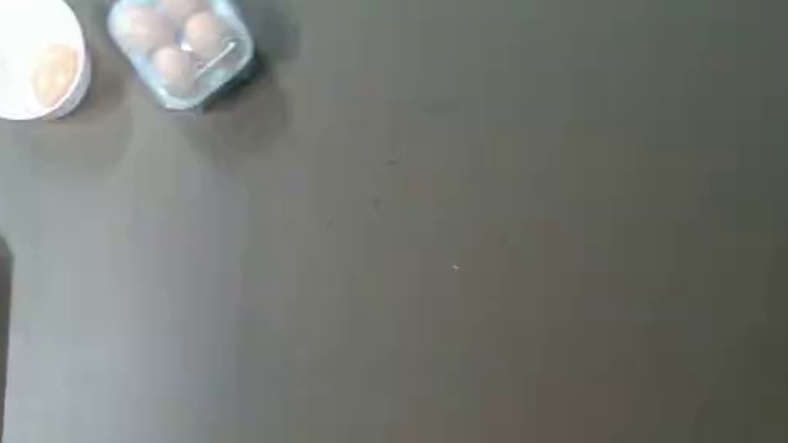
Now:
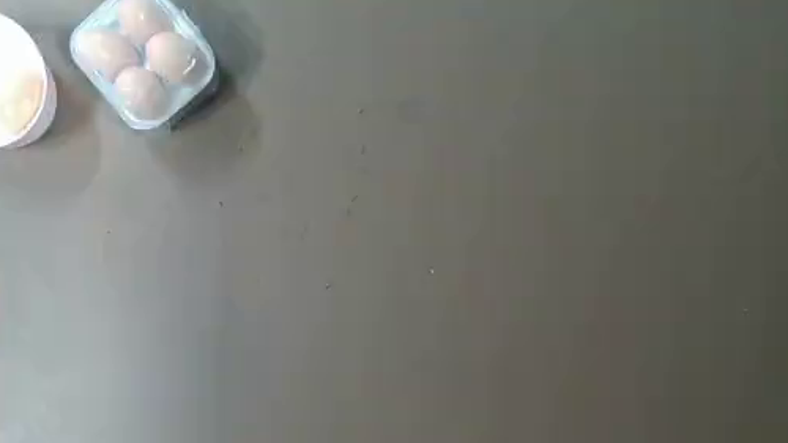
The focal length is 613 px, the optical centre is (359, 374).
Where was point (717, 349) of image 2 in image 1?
[735, 362]
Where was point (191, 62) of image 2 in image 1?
[229, 44]
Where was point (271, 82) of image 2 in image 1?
[307, 69]
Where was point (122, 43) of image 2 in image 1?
[160, 20]
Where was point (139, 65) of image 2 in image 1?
[176, 44]
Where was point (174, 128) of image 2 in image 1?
[207, 110]
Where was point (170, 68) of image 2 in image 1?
[207, 49]
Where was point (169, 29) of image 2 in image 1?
[208, 9]
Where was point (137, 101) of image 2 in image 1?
[172, 80]
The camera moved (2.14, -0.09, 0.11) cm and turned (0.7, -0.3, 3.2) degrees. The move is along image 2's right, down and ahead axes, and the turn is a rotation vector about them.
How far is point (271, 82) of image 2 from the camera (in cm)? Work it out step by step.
In image 1: (307, 69)
Lens distortion: small
With the camera's turn undone = (307, 69) rotated by (-0.7, 0.3, -3.2) degrees = (294, 82)
Parallax in x = 294 − 271 = 23 px
Pixels from centre = 294 − 359 = -65 px
Depth = (focal length × move right − pixels from centre × move ahead) / parallax = (613 × 2.14 − (-65) × 0.11) / 23 = (1311.82 − (-7.15)) / 23 = 1318.97 / 23 = 57.3 cm
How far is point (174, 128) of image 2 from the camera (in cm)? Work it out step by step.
In image 1: (207, 110)
Lens distortion: small
With the camera's turn undone = (207, 110) rotated by (-0.7, 0.3, -3.2) degrees = (197, 128)
Parallax in x = 197 − 174 = 23 px
Pixels from centre = 197 − 359 = -162 px
Depth = (focal length × move right − pixels from centre × move ahead) / parallax = (613 × 2.14 − (-162) × 0.11) / 23 = (1311.82 − (-17.82)) / 23 = 1329.64 / 23 = 57.8 cm
